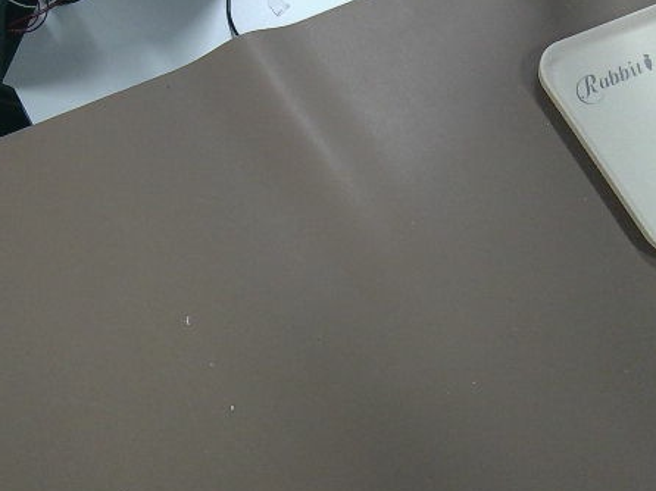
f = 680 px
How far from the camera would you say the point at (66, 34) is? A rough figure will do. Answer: 0.70m
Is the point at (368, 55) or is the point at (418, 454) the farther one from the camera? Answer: The point at (368, 55)
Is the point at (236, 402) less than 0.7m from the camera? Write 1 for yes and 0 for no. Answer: 1
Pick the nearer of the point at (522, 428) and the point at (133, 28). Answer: The point at (522, 428)
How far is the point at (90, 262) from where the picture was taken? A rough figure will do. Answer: 0.50m
